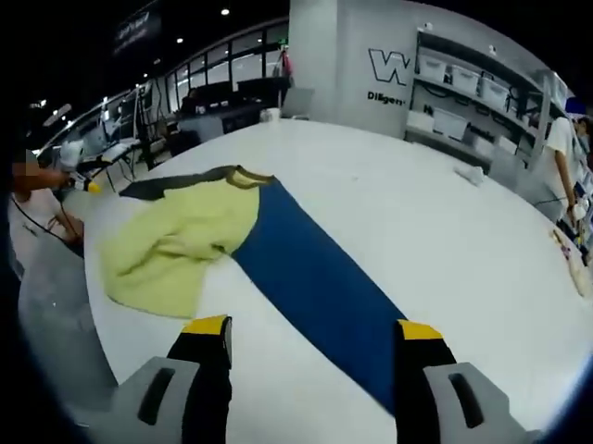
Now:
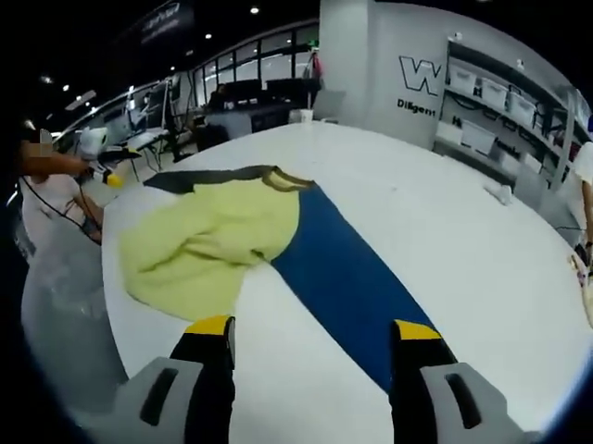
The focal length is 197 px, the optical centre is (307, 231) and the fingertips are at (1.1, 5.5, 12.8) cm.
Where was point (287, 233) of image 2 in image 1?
[246, 227]
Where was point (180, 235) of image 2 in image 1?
[151, 238]
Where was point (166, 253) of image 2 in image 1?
[138, 256]
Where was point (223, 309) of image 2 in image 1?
[190, 302]
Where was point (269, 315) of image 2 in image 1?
[230, 305]
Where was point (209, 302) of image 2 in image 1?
[178, 296]
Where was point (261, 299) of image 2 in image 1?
[223, 290]
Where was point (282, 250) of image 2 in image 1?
[241, 242]
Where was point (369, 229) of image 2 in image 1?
[327, 218]
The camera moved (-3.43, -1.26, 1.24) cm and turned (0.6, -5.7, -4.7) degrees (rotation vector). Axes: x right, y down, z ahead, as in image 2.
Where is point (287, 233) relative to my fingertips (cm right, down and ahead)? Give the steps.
Match in image 1: (246, 227)
Lens distortion: too large to triangulate
Depth by eye ≈ 29.8 cm
Right of the camera = (x − centre x) × depth ÷ focal length = (287 − 307) × 29.8 ÷ 197 = -3.0 cm
Down from the camera = (y − centre y) × depth ÷ focal length = (233 − 231) × 29.8 ÷ 197 = 0.3 cm
Offset = (right, down, depth) − fingertips = (-3.0, 0.3, 29.8) − (1.1, 5.5, 12.8) = (-4.1, -5.2, 17.0) cm
Is that point where the fingertips would close? no
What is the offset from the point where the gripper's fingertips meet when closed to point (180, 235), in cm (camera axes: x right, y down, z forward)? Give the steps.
Match in image 1: (151, 238)
Lens distortion: too large to triangulate
Depth by eye ≈ 26.7 cm
Right of the camera ≈ -20.2 cm
Down from the camera ≈ 0.6 cm
Offset = (right, down, depth) − fingertips = (-20.2, 0.6, 26.7) − (1.1, 5.5, 12.8) = (-21.3, -4.9, 13.9) cm
Is that point where the fingertips would close? no
